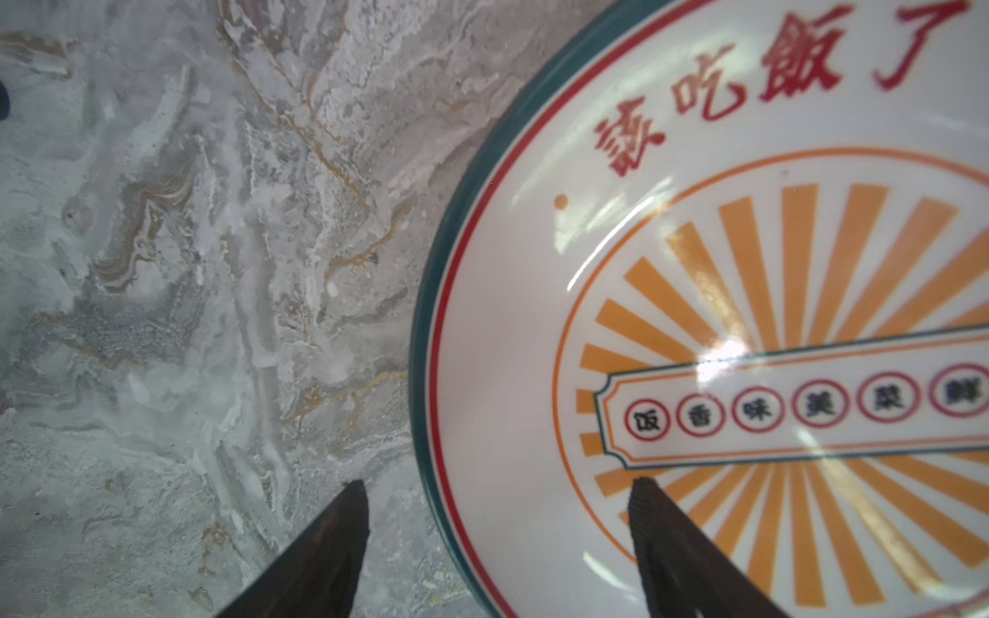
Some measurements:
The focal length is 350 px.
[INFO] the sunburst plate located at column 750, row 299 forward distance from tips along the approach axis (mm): 17
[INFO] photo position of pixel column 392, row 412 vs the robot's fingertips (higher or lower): higher
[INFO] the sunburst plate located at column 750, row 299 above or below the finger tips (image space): above
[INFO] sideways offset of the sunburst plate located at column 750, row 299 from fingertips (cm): 6 right
